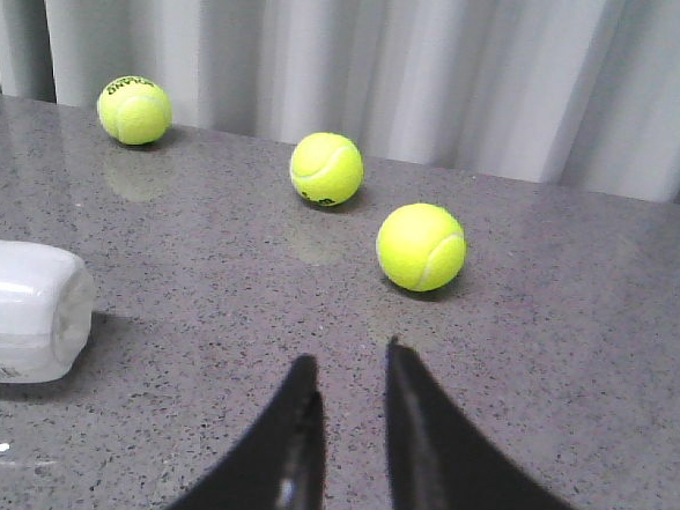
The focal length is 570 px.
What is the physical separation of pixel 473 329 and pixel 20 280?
0.286 metres

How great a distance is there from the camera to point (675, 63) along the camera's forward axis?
22.89 inches

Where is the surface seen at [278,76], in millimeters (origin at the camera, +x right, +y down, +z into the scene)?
(-69, -198, 629)

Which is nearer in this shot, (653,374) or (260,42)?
(653,374)

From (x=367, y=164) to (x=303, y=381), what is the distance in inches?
21.32

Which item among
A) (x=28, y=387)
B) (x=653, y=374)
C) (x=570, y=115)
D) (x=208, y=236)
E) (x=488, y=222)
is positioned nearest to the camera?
(x=28, y=387)

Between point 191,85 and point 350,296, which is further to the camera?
point 191,85

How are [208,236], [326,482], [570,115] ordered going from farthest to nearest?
[570,115] → [208,236] → [326,482]

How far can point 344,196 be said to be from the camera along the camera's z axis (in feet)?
1.689

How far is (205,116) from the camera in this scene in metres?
0.638

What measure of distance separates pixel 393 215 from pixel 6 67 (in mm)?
494

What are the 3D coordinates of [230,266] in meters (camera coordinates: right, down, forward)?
(-0.083, 0.009, 0.433)

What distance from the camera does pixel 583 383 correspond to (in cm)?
37.9

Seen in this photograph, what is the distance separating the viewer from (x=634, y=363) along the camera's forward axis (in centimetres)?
40.3

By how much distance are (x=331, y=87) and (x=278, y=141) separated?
3.35 inches

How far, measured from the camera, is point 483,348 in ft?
1.293

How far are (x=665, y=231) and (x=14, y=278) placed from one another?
0.580m

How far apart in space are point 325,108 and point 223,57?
0.121 metres

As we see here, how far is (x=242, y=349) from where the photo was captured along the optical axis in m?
0.362

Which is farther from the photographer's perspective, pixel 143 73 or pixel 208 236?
pixel 143 73

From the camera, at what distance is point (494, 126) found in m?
0.644

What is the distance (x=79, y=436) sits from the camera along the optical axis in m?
0.296

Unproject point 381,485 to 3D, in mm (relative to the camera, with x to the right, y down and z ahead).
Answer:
(21, 117, 295)
